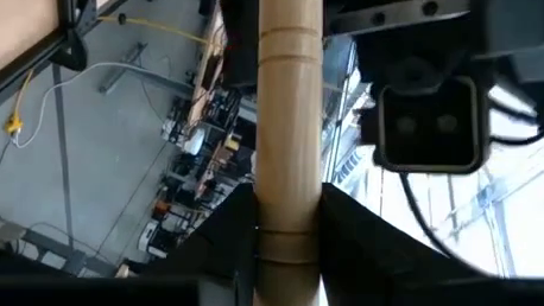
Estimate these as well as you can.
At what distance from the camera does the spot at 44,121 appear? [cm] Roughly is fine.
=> Estimated at 234 centimetres.
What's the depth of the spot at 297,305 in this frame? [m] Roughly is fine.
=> It's 0.09 metres away.
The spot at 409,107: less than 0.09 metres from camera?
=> No
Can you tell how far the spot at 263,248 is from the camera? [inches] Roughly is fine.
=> Close to 4 inches.
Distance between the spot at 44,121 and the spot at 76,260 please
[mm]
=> That's roughly 934 millimetres.
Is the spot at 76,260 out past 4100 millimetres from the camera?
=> No
